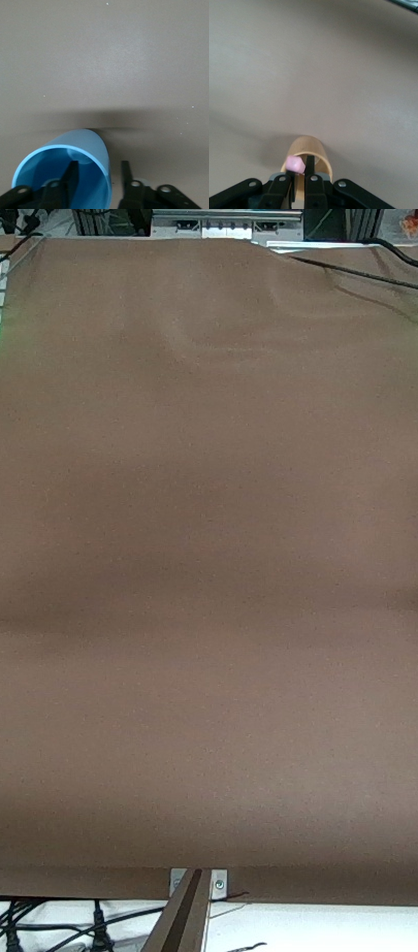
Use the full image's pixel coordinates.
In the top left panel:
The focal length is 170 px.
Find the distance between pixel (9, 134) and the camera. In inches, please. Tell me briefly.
The distance from the camera to pixel (9, 134) is 8.8 inches.
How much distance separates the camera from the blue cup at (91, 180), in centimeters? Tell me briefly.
From the lens, the blue cup at (91, 180) is about 18.6 centimeters away.
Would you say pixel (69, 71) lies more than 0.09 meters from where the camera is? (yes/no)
yes
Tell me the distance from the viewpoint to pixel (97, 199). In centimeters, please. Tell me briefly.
Relative to the camera, pixel (97, 199) sits at a depth of 15.9 centimeters.
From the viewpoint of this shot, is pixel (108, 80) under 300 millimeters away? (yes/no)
yes
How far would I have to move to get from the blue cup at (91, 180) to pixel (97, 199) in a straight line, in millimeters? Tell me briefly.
A straight line from the blue cup at (91, 180) to pixel (97, 199) would be 28 millimeters long.
